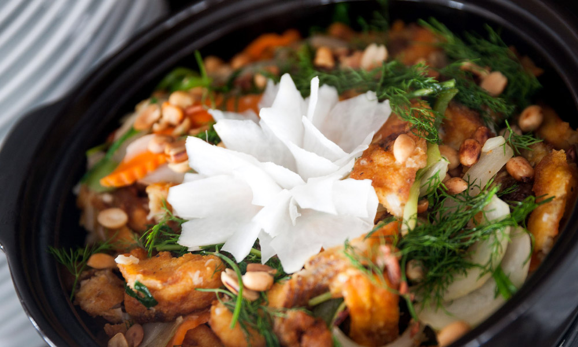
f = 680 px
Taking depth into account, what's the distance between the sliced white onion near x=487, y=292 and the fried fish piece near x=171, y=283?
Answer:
~13.3 centimetres
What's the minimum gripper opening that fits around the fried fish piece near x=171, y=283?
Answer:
~2.9 centimetres
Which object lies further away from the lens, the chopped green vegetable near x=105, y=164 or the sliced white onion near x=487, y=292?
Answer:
the chopped green vegetable
